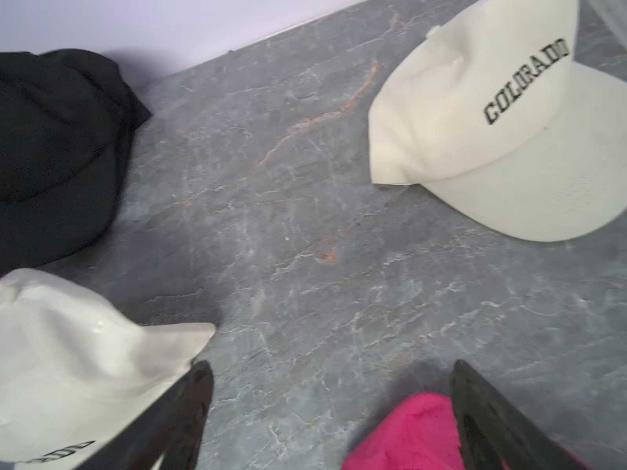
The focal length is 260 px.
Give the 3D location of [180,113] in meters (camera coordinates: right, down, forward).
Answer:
(-0.177, -0.153, 0.362)

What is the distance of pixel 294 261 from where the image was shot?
0.828 feet

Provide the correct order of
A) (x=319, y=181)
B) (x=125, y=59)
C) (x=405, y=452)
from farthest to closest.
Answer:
(x=125, y=59) → (x=319, y=181) → (x=405, y=452)

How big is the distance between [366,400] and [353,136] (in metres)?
0.227

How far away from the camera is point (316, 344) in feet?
0.736

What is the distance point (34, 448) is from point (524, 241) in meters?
0.374

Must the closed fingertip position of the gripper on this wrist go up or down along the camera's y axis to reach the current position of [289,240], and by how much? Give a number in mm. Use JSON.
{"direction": "up", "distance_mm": 44}

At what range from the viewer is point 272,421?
21.7 cm

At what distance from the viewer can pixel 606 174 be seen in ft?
0.605

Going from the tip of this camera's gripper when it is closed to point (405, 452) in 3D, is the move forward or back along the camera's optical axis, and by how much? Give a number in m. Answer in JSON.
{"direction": "forward", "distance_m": 0.069}

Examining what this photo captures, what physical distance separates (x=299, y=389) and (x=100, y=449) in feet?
0.562

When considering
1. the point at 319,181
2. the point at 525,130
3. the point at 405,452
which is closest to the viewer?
the point at 405,452

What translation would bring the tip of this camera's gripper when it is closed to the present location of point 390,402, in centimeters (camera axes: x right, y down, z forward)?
(5.2, 6.8, 10.1)

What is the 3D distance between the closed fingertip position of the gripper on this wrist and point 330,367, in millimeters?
131

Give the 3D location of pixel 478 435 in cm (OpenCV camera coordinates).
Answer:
(5.1, 5.7, 8.0)

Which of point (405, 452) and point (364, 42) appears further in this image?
point (364, 42)

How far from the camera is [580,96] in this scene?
206mm

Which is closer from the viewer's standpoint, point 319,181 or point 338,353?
point 338,353

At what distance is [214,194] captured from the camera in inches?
11.93

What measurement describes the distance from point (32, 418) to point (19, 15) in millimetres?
422

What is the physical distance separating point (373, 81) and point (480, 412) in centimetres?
30.0

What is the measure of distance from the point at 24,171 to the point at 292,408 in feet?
1.158

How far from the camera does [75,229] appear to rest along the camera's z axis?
1.004ft

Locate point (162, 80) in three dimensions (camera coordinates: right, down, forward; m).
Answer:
(-0.224, -0.215, 0.400)

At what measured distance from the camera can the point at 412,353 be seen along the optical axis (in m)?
0.202

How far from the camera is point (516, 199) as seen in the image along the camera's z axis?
7.88 inches
